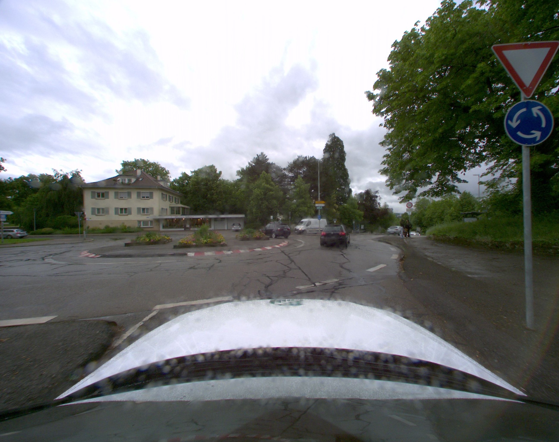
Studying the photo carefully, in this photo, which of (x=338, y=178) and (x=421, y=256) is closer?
(x=421, y=256)

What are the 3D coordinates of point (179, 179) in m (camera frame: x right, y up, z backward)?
(-29.49, 11.30, -59.65)

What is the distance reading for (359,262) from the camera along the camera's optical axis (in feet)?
26.1

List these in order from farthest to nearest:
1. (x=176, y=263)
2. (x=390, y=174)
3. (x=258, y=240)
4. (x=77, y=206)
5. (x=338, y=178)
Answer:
(x=338, y=178) → (x=77, y=206) → (x=258, y=240) → (x=390, y=174) → (x=176, y=263)

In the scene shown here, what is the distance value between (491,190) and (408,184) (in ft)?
27.1

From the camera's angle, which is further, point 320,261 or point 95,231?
point 95,231

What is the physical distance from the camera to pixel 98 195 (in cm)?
4170

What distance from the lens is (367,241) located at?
17.0 metres

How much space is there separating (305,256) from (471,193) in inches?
2451

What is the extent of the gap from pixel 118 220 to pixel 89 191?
751 cm

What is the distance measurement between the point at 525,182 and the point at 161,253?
2005cm

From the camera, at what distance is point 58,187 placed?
4063 cm

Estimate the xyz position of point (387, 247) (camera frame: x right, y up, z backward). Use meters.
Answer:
(6.13, -1.64, -12.32)

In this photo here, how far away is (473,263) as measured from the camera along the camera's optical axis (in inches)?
276

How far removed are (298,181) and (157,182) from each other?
107ft

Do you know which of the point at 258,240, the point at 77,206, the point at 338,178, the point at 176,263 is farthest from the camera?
the point at 338,178

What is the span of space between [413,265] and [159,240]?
15.8 m

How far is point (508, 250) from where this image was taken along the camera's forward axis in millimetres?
8939

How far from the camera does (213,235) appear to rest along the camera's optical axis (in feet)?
51.0

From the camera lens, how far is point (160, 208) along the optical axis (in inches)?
1725

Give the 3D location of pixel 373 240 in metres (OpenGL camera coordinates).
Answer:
(7.46, -1.71, -17.38)

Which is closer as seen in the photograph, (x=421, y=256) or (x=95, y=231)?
(x=421, y=256)

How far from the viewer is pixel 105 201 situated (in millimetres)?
41437
